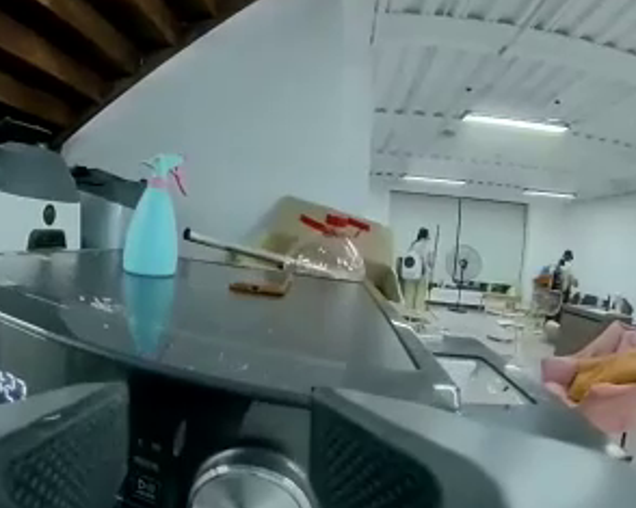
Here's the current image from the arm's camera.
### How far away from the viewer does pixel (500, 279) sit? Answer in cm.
Estimated at 693.7 cm.

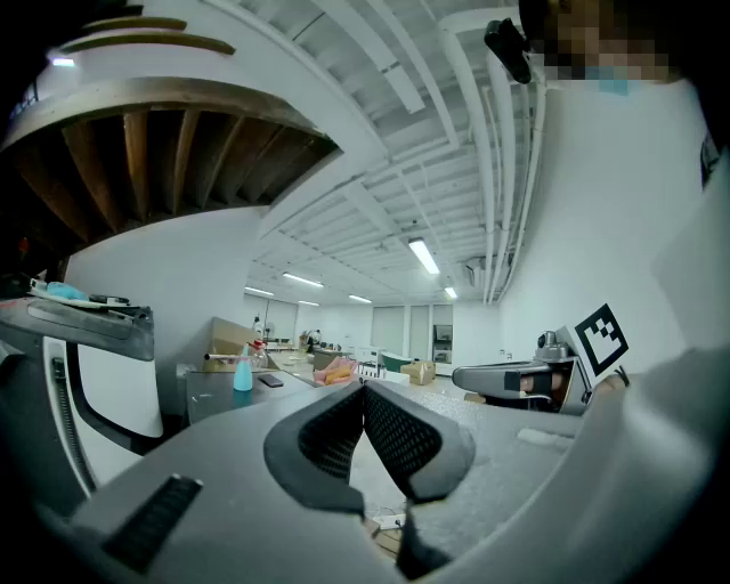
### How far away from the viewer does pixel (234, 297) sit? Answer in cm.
Estimated at 170.2 cm.

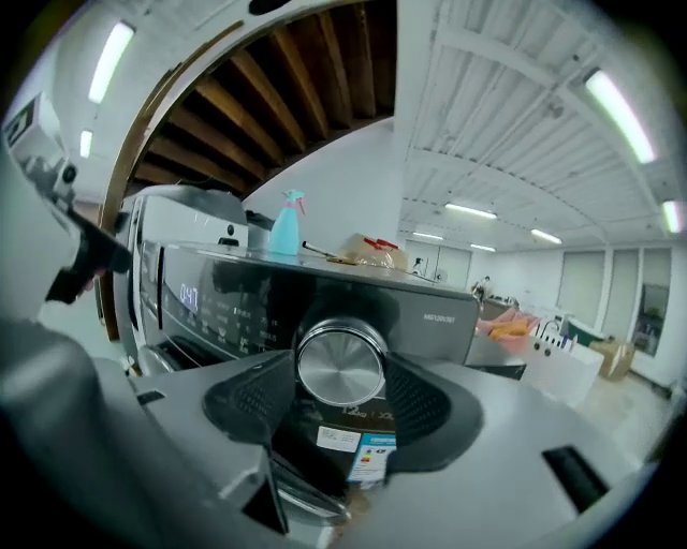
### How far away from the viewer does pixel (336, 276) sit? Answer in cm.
Estimated at 11.7 cm.

